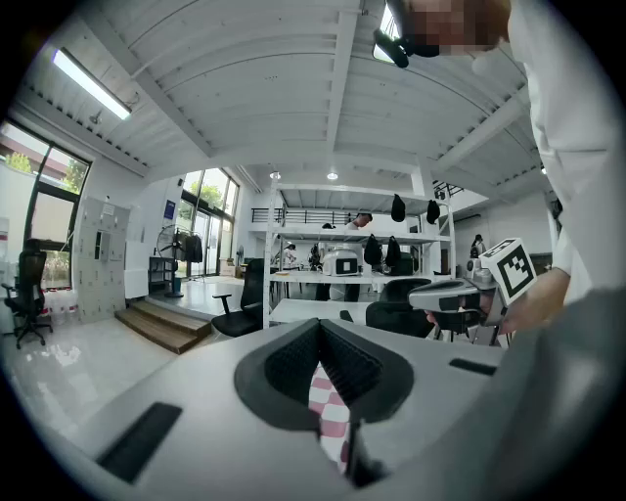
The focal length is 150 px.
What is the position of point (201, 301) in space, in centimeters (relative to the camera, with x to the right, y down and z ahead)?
(-203.3, 96.2, 216.2)

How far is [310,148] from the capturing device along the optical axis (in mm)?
1842

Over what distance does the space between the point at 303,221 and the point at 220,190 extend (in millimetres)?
3774

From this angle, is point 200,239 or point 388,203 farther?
point 200,239

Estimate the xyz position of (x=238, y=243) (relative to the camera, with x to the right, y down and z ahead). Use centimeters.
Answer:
(-335.7, -21.8, 593.5)

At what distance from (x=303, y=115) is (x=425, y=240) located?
6.568ft

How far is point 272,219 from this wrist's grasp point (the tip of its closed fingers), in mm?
1252

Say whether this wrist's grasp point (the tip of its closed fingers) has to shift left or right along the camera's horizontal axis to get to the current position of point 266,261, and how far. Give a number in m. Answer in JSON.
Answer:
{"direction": "left", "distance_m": 0.430}

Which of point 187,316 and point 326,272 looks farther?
point 187,316

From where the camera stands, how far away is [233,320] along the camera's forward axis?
53.53 inches

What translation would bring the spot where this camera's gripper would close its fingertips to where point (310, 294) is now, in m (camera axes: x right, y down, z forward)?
(-0.132, 1.039, 3.293)

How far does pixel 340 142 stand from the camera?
71.81 inches

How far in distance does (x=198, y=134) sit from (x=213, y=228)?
4.069 m

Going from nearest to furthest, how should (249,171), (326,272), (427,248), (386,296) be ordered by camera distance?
(386,296) < (326,272) < (427,248) < (249,171)

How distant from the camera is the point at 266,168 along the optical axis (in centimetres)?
592.0

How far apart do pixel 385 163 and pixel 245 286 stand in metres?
2.593

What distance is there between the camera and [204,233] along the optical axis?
14.192 feet

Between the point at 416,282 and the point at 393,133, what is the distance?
6.480 feet

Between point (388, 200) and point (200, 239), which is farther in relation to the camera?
point (200, 239)

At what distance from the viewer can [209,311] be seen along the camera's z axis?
1833mm

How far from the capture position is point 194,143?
1.410 metres

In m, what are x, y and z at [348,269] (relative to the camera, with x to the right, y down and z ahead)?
(0.306, 0.200, 1.341)

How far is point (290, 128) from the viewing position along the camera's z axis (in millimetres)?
1612

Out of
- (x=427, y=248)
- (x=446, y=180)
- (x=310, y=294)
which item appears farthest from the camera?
(x=310, y=294)

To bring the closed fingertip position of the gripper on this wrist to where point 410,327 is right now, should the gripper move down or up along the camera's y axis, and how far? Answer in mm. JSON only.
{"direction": "down", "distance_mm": 377}

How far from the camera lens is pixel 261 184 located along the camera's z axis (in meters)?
6.835

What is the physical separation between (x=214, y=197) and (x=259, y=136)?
4.164m
